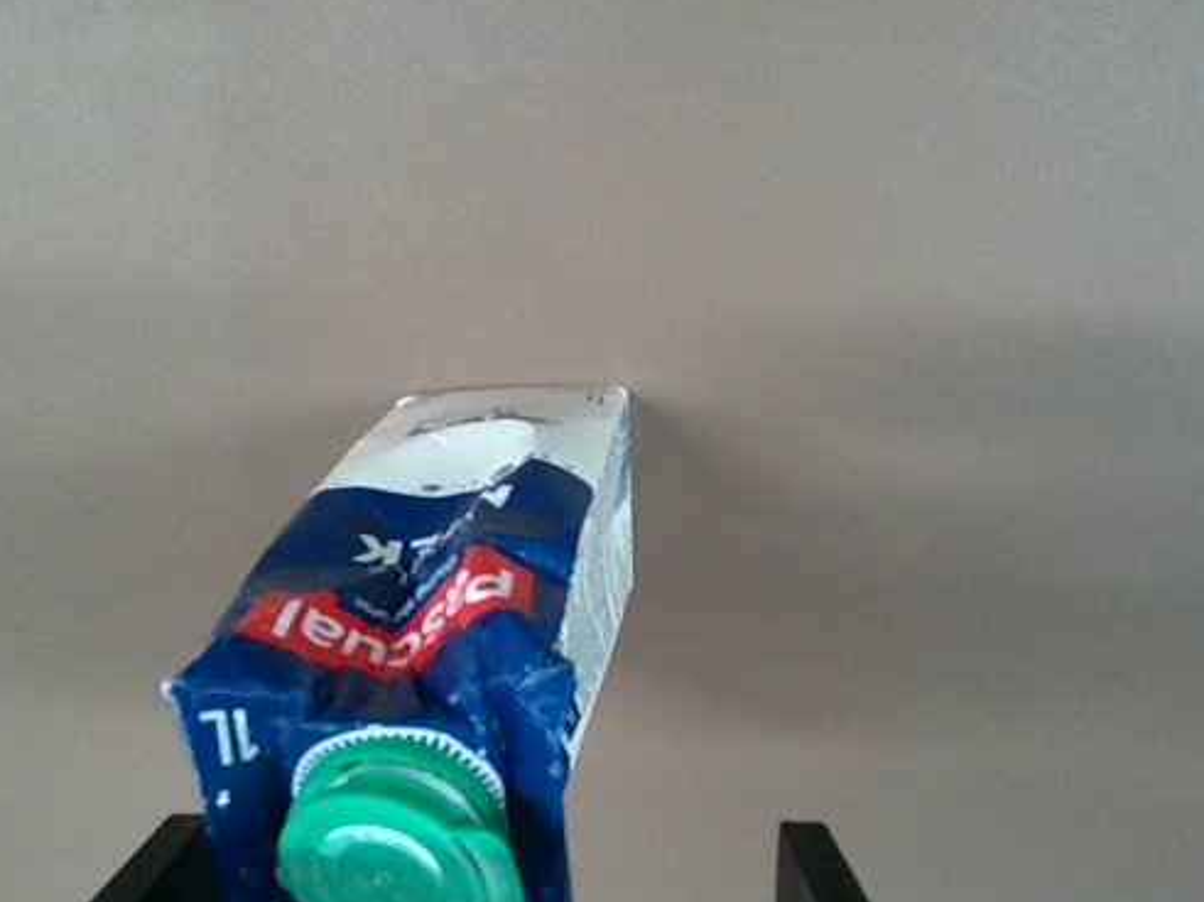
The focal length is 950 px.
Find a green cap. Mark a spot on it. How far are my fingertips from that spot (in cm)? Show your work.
Where the fingertips would meet: pixel (507, 844), depth ~ 16.4 cm
Green cap: pixel (393, 876), depth ~ 12.6 cm
Forward = object depth - fingertip depth = 12.6 - 16.4 = -3.8 cm
Right of the fingertips ~ -1.3 cm
Down from the fingertips ~ -0.9 cm
Total distance = sqrt(forward**2 + right**2 + down**2) = sqrt((-3.8)**2 + (-1.3)**2 + (-0.9)**2) = 4.1 cm
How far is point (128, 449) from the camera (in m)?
0.319
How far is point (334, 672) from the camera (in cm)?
14.5
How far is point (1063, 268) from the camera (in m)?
0.281
